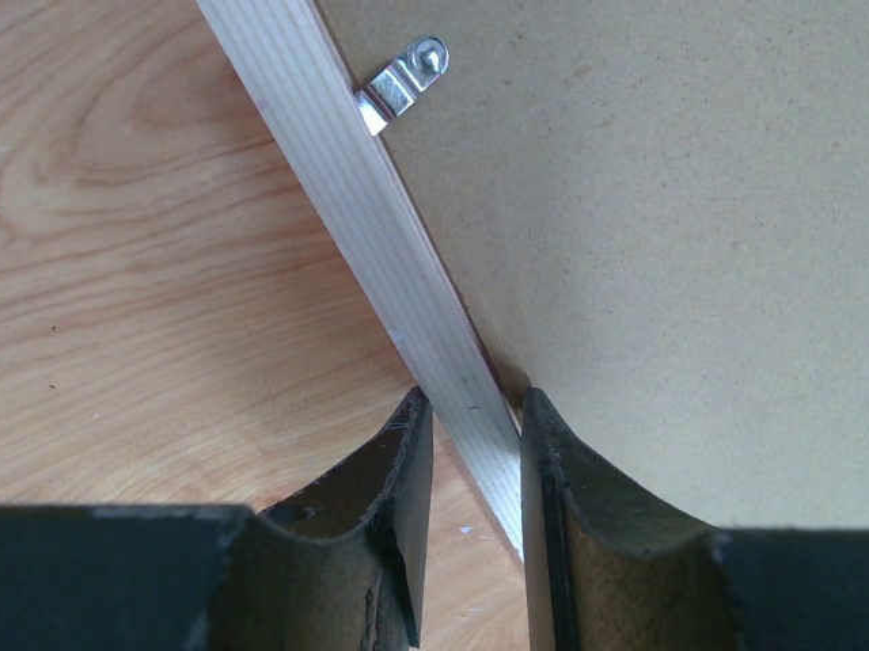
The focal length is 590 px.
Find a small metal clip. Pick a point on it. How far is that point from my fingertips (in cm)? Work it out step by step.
Where the fingertips would meet: pixel (477, 399), depth ≈ 14.9 cm
Small metal clip: pixel (398, 84), depth ≈ 11.2 cm
Forward = object depth − fingertip depth = 11.2 − 14.9 = -3.7 cm
Right of the fingertips ≈ -1.5 cm
Down from the fingertips ≈ -6.5 cm
Distance = √(forward² + right² + down²) = √((-3.7)² + (-1.5)² + (-6.5)²) = 7.6 cm
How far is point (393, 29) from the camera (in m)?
0.110
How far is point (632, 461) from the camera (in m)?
0.171
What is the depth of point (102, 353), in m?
0.132
